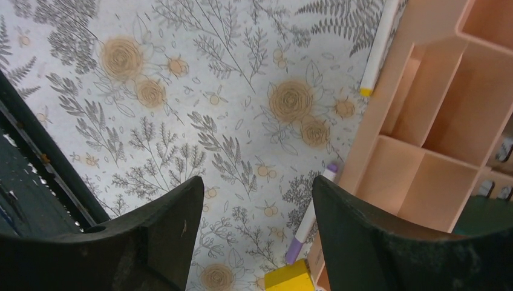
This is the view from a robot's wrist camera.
measured fingertip distance to the yellow block at pixel <287, 279>	0.18 meters
left or right from the fingertips to the marker at pixel <302, 236>	Right
jaw tips to the marker at pixel <302, 236> forward along the tool axis	0.03 meters
